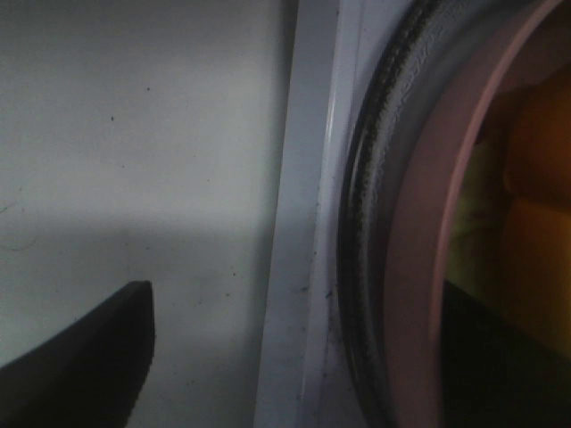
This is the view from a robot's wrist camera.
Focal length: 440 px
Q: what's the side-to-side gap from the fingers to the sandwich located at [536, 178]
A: 7.2 cm right
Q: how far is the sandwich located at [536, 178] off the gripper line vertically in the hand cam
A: 3.1 cm up
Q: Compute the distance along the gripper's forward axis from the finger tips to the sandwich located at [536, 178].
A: 1.9 cm
